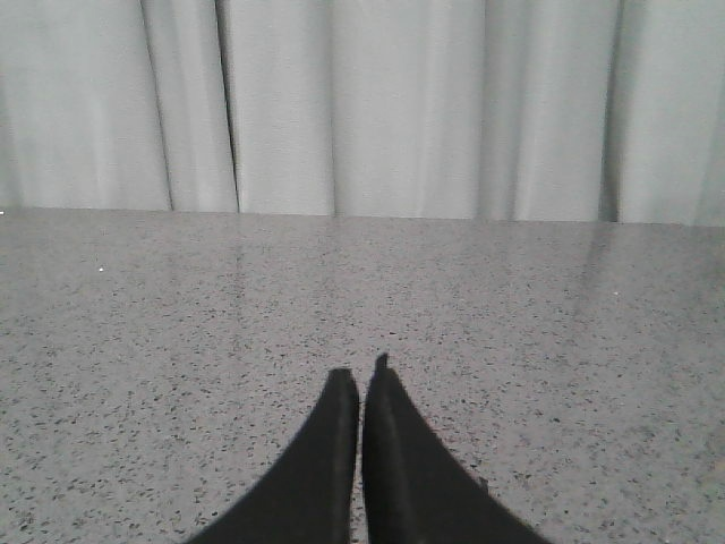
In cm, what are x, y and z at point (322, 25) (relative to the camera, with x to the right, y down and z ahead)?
(-4.2, -22.8, 57.1)

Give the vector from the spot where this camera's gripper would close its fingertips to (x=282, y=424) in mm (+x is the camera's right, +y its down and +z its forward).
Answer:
(-39, 52, 156)

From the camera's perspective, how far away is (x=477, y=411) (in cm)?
28.5

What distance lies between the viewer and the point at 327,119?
59.8 centimetres

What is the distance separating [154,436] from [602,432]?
213 millimetres

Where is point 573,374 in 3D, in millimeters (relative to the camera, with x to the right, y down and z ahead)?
(120, 71, 321)

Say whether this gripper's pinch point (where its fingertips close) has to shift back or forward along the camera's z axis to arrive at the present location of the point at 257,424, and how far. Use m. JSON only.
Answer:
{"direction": "forward", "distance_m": 0.156}

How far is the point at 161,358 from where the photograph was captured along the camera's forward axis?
0.328m

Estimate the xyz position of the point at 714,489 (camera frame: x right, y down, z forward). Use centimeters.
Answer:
(14.8, 10.1, 23.8)

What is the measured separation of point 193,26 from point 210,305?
0.310 meters

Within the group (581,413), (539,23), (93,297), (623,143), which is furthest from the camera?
(623,143)

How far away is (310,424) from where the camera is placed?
88 millimetres

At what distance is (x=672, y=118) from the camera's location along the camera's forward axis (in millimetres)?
585

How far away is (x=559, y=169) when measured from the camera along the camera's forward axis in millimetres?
604

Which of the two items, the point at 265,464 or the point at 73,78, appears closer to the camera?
the point at 265,464

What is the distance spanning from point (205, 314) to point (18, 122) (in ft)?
1.259

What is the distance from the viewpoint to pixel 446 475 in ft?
0.249

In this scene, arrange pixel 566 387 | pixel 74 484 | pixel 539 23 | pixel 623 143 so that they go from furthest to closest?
pixel 623 143 → pixel 539 23 → pixel 566 387 → pixel 74 484

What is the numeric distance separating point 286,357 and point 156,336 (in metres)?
0.088

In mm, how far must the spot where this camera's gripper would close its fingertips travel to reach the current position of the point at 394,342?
236

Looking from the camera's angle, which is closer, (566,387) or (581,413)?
(581,413)

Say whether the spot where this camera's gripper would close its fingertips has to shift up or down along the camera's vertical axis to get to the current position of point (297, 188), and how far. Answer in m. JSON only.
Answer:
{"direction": "up", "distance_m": 0.099}

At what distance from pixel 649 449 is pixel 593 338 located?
109mm

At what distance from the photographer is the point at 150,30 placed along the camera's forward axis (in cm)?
56.9

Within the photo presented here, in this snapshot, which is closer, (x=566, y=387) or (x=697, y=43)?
(x=566, y=387)

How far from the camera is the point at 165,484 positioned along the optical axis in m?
0.234

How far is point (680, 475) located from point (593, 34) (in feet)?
1.519
